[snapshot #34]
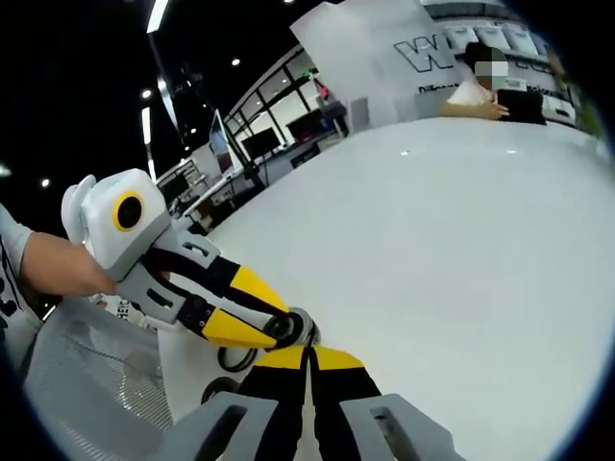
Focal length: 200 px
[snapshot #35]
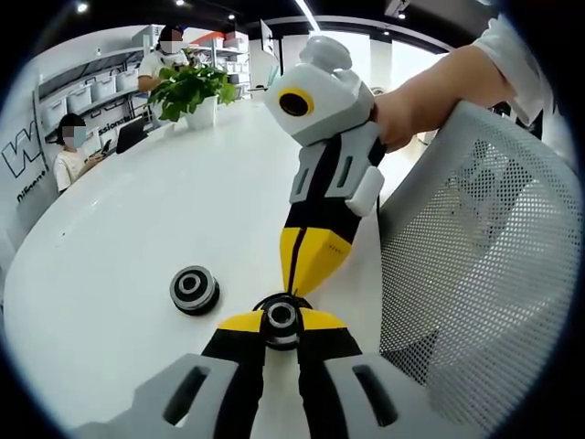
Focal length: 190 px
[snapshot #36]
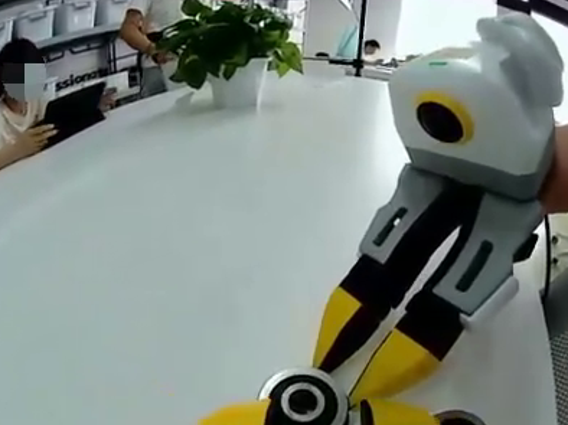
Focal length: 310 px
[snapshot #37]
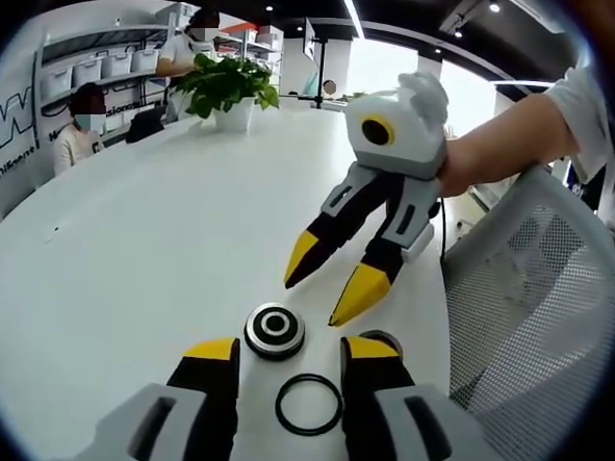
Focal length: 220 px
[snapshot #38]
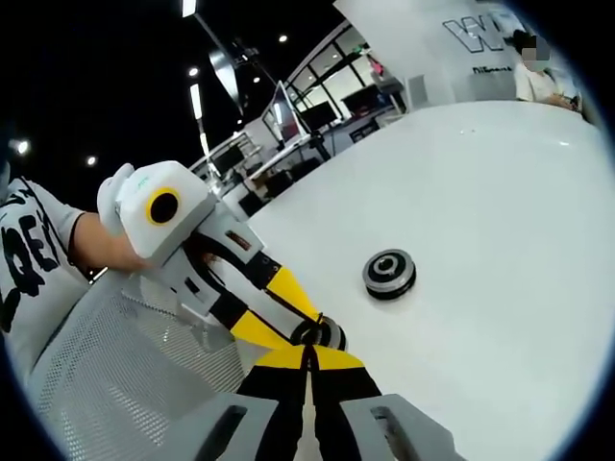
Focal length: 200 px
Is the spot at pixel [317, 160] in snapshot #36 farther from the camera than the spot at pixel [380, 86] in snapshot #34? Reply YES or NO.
NO
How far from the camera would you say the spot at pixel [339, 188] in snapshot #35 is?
about 12.0 centimetres
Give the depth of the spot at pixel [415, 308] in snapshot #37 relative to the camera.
about 18.6 centimetres
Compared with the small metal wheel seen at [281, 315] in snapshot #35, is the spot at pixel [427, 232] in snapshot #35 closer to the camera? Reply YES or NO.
NO
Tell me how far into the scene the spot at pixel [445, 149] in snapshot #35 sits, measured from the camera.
about 15.1 centimetres
